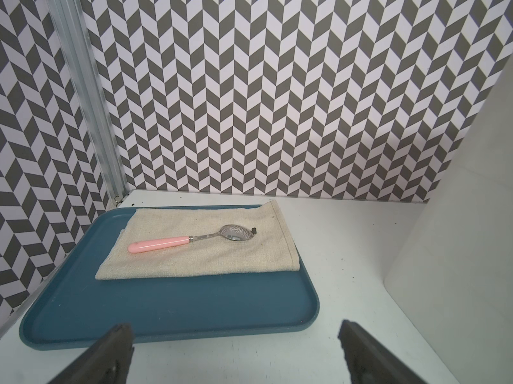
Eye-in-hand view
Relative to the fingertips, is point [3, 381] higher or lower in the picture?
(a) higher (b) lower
(b)
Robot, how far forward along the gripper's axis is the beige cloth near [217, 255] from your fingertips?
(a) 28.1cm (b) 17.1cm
(b)
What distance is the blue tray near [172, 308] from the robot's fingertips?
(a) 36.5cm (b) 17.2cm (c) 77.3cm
(b)
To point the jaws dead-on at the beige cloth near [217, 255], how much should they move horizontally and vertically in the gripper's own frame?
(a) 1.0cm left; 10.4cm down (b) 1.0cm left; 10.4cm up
(a)
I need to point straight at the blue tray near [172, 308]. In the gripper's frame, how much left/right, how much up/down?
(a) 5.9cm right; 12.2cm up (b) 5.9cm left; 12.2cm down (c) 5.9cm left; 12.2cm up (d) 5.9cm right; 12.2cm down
(b)
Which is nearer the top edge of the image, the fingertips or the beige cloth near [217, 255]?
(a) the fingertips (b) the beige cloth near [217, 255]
(b)
